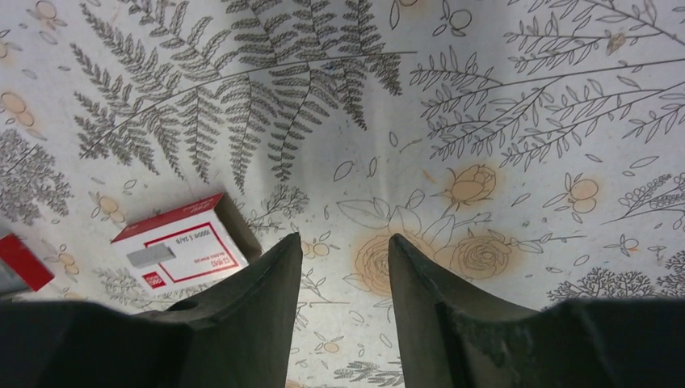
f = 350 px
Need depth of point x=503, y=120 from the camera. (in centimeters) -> 13.4 centimeters
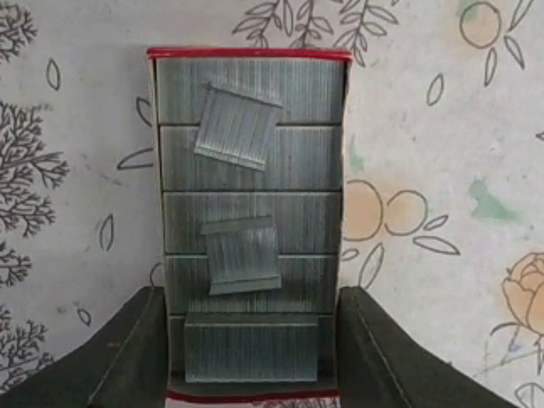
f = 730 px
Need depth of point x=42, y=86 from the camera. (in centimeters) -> 14.0 centimeters
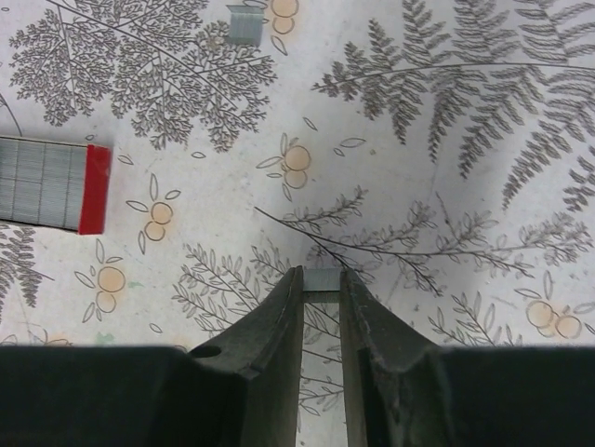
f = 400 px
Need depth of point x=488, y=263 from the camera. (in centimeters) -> 14.1 centimeters
